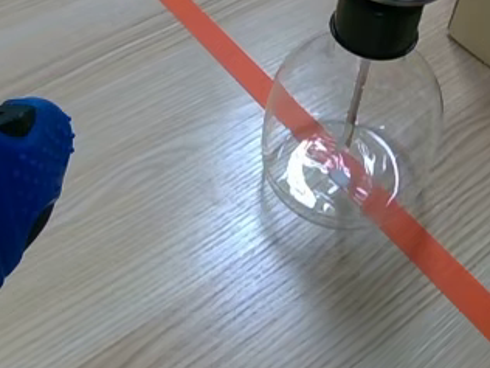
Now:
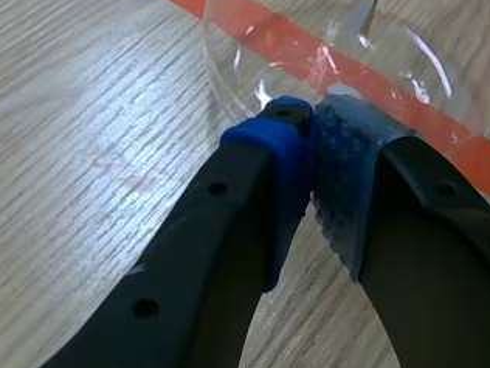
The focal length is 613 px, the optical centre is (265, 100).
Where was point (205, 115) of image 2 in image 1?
[259, 174]
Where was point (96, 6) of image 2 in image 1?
[218, 100]
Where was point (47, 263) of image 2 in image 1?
[165, 230]
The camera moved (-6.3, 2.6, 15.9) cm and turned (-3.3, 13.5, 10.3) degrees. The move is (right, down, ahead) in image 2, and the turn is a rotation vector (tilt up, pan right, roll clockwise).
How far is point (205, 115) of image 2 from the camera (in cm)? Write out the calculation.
Match in image 1: (259, 174)
Lens distortion: small
With the camera's turn undone = (259, 174) rotated by (3.3, -13.5, -10.3) degrees = (123, 153)
Parallax in x = 123 - 205 = -82 px
Pixels from centre = 123 - 265 = -142 px
Depth = (focal length * move right - pixels from centre * move ahead) / parallax = (613 * (-6.3) - (-142) * 15.9) / (-82) = (-3861.9 - (-2257.8)) / (-82) = -1604.1 / (-82) = 19.6 cm
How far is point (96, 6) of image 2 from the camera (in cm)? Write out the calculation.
Match in image 1: (218, 100)
Lens distortion: small
With the camera's turn undone = (218, 100) rotated by (3.3, -13.5, -10.3) degrees = (65, 86)
Parallax in y = 86 - 6 = 80 px
Pixels from centre = 86 - 100 = -14 px
Depth = (focal length * move down - pixels from centre * move ahead) / parallax = (613 * 2.6 - (-14) * 15.9) / 80 = (1593.8 - (-222.6)) / 80 = 1816.4 / 80 = 22.7 cm
